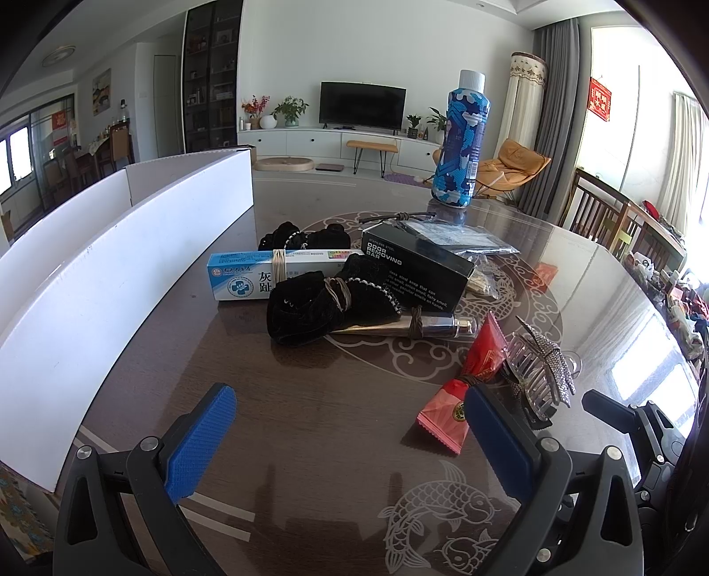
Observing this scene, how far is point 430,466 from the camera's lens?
152mm

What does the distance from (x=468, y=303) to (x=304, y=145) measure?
10.702 feet

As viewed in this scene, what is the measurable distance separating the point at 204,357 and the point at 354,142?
3099mm

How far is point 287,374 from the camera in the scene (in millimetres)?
196

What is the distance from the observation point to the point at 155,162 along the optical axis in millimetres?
339

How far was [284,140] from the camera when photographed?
281.3cm

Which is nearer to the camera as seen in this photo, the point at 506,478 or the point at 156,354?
the point at 506,478

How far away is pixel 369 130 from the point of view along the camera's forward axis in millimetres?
2809

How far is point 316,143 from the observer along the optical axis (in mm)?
2821

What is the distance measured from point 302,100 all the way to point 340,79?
546 mm

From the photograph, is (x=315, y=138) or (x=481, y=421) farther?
(x=315, y=138)

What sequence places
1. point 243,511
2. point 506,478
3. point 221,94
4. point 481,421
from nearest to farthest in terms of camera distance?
point 506,478
point 481,421
point 243,511
point 221,94

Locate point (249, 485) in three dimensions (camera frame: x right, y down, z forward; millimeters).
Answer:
(-60, 108, 130)

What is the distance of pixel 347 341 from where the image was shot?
226 millimetres

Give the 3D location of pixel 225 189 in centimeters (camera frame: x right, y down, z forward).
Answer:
(-17.0, -15.9, 32.4)

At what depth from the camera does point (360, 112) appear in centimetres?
262.4

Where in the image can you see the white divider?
[111, 284]

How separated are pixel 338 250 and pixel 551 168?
3337 millimetres

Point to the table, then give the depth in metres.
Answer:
(319, 412), 0.176 metres
